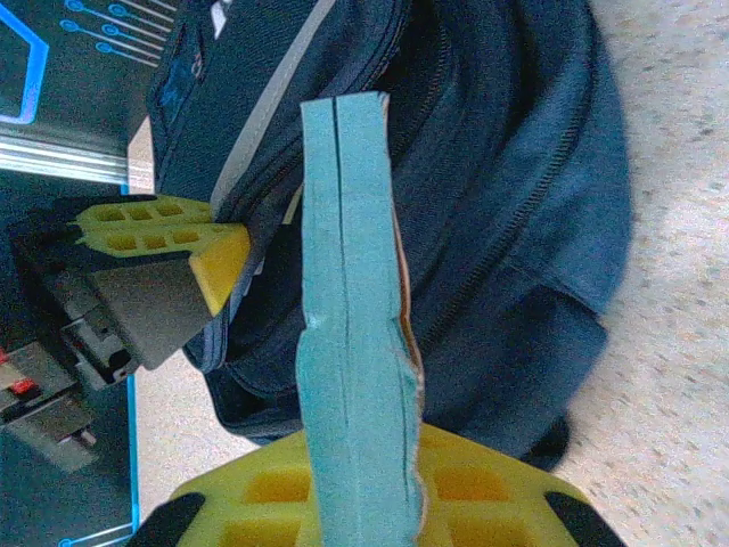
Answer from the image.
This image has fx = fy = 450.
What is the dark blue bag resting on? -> The dark blue bag is resting on a pale speckled surface.
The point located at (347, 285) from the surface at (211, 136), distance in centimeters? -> 23.0 centimeters
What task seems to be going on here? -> Putting an item into or taking it out of a backpack
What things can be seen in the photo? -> A dark blue backpack, a teal object, yellow gripper fingers, a speckled surface
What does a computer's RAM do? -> Temporarily holds data in use
